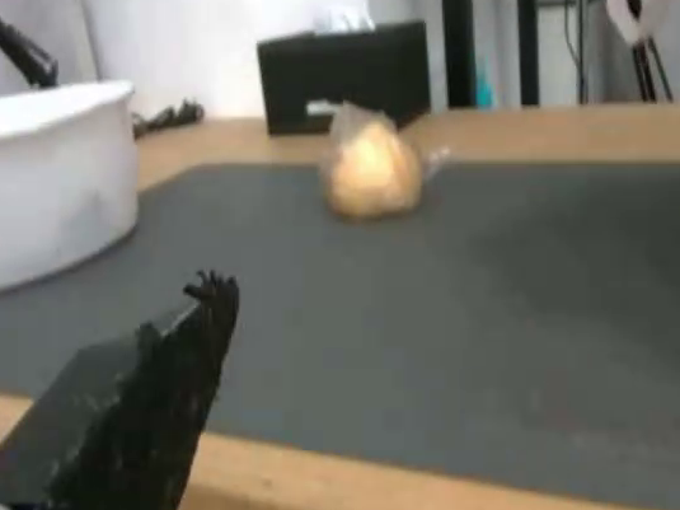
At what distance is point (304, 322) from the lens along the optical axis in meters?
0.399

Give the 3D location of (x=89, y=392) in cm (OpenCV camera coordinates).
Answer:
(-3.4, 1.4, 9.2)

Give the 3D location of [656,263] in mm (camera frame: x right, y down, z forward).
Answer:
(205, 3, 372)

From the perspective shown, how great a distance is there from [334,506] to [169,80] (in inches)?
38.24

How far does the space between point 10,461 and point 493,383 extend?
0.821 ft

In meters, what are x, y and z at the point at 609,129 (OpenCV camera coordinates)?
(0.308, -0.110, 0.671)

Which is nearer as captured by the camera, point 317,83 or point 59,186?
point 59,186

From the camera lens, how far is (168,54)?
112.5 centimetres

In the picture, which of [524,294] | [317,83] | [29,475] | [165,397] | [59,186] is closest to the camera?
[29,475]

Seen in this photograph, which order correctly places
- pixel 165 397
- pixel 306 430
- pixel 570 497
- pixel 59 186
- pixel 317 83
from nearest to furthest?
1. pixel 165 397
2. pixel 570 497
3. pixel 306 430
4. pixel 59 186
5. pixel 317 83

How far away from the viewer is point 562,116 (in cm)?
75.5

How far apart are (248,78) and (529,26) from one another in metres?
0.747

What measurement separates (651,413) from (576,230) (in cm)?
19.6

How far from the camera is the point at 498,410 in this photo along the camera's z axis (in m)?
0.284

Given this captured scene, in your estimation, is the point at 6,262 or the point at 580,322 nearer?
the point at 580,322

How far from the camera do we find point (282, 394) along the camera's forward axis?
1.100ft

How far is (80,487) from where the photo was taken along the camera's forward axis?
81 millimetres

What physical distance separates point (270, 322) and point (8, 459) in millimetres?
325

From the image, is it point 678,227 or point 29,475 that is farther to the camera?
point 678,227

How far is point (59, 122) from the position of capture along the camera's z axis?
1.631 ft

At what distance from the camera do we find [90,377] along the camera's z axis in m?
0.095

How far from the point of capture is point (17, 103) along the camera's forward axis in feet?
2.228

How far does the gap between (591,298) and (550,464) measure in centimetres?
12.9
